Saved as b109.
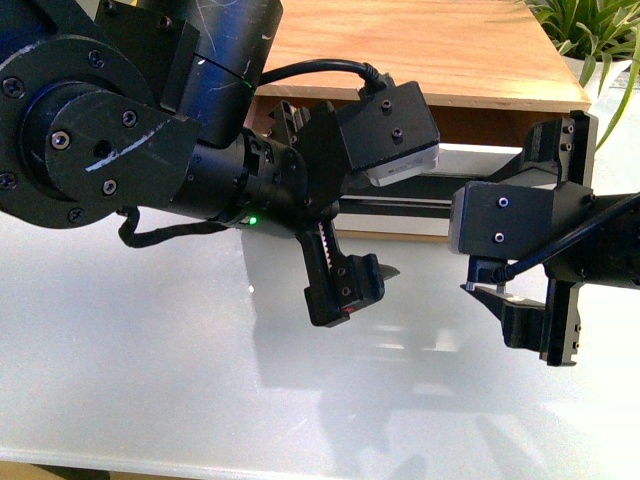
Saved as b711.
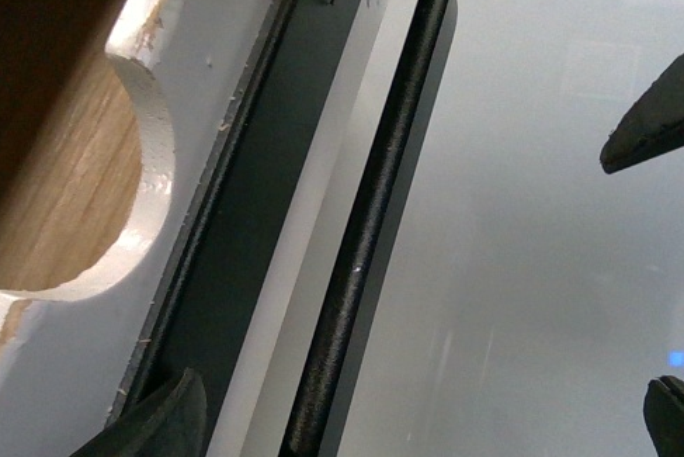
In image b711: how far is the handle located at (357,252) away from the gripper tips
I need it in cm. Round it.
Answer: 3 cm.
